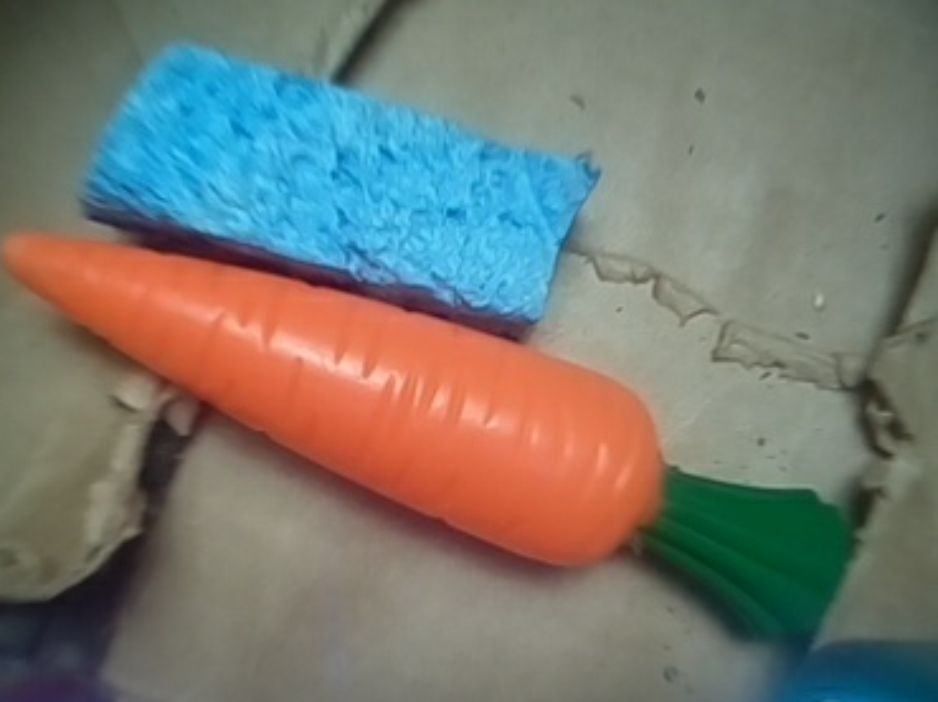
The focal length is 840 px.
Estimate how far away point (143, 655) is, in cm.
13.2
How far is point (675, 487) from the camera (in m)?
0.12
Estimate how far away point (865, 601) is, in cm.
12.9
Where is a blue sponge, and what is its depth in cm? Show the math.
Location: (313, 181)
Edge pixels: (109, 125), (559, 251)
Apparent size = sqrt((559 - 109)^2 + (251 - 125)^2) = 467 px
Real size: about 6.4 cm
Depth = focal length * real size / apparent size = 840 * 6.4 / 467 = 11.5 cm
